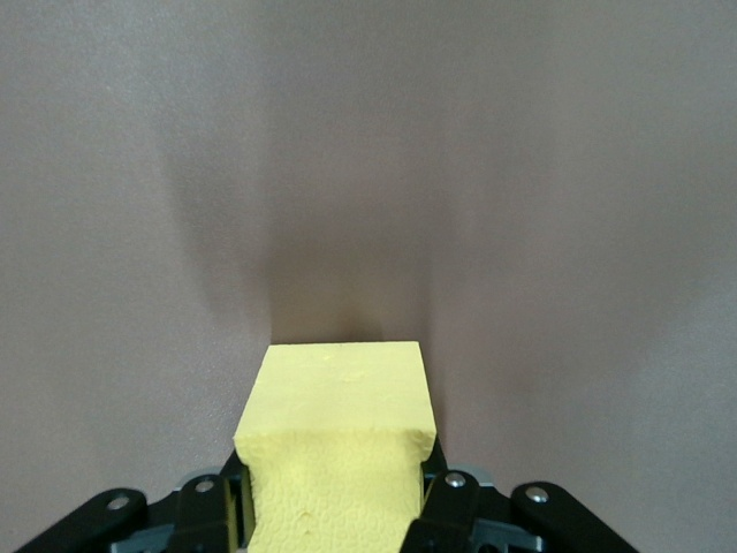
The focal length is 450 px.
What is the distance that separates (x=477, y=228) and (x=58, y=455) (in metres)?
0.195

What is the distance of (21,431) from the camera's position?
0.578ft

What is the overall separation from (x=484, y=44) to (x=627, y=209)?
92 millimetres

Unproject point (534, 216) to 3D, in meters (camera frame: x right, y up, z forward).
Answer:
(0.068, 0.026, 0.185)

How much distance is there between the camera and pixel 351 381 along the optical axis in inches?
5.56

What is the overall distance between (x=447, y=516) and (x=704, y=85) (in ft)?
0.650

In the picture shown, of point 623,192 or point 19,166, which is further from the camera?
point 623,192

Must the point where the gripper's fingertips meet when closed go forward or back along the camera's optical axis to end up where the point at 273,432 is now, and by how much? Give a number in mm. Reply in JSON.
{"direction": "back", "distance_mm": 47}

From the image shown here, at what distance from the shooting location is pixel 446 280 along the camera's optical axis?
0.611ft

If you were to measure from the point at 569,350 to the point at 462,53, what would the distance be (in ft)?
0.444

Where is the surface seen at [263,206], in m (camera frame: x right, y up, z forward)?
(-0.041, 0.027, 0.169)

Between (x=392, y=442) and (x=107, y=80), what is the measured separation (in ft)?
0.496

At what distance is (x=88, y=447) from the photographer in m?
0.182

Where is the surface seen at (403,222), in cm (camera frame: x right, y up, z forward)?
(1.3, 2.2, 17.8)

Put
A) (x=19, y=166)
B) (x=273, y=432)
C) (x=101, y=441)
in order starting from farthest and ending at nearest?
(x=101, y=441), (x=19, y=166), (x=273, y=432)

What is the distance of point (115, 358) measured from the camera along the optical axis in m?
0.175

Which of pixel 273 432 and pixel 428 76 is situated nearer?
pixel 273 432

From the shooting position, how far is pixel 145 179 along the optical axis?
0.161 meters

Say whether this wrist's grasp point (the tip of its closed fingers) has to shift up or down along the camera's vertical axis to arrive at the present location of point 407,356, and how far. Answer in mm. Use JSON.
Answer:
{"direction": "up", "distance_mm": 32}

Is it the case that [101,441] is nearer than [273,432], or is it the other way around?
[273,432]

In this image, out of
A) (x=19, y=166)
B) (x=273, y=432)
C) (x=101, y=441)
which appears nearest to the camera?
(x=273, y=432)

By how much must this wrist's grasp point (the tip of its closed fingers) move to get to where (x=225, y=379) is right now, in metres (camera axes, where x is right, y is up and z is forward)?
(-0.049, 0.018, 0.020)

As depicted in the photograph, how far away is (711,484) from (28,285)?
1.091 feet

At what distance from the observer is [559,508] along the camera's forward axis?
10.1 cm

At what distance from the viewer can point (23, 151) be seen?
15.3 cm

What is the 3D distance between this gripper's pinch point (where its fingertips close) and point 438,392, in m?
0.054

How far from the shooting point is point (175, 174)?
162 millimetres
